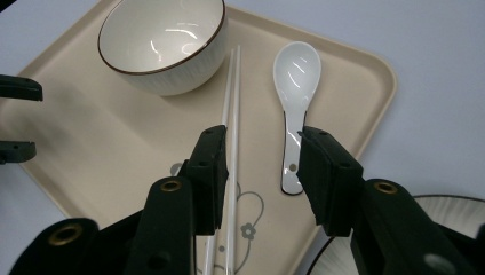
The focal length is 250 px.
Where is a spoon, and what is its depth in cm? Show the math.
Position in the image: (293, 97)
Edges: (297, 41), (297, 194)
Size in the image = 194 − 41 = 153 px
Physical size ≈ 13.5 cm
Depth = focal length × physical size ÷ size in the image = 250 × 13.5 ÷ 153 = 22.1 cm
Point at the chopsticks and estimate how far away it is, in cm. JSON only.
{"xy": [236, 116], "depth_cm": 22.9}
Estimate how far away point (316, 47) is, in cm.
24.6
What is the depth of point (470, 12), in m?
0.23
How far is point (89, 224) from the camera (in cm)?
6.0
